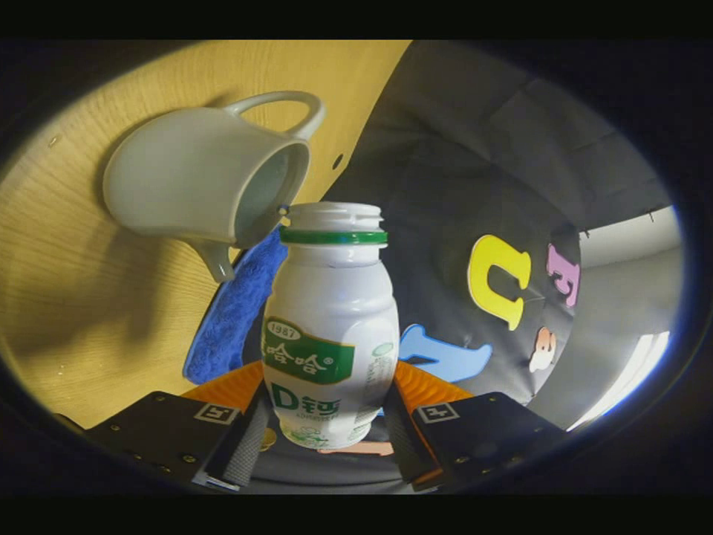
Can you tell if the point at (457, 164) is closer to the camera than the point at (374, 377)? True or false? False.
At what distance from the camera does the point at (304, 312) appear? 2.9 inches.
How far from the camera would you say the point at (311, 284) is? 3.0 inches.
So how far away from us is the point at (236, 380) in this picture? 3.5 inches.
How far away from the viewer does the point at (342, 210) sit? 3.1 inches.
what is distance of the point at (434, 388) to the camera 3.7 inches.
